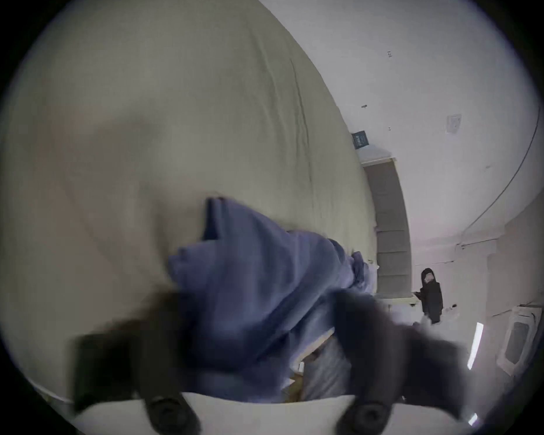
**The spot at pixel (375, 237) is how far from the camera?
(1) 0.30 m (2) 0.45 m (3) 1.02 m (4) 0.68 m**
3

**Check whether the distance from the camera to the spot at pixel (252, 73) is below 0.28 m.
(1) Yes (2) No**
1

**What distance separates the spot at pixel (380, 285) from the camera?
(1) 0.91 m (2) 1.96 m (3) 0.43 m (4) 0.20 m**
1

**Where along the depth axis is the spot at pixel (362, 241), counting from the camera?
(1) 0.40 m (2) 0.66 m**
2

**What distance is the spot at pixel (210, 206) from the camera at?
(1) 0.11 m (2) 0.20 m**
1

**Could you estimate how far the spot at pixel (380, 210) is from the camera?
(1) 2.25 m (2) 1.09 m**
2

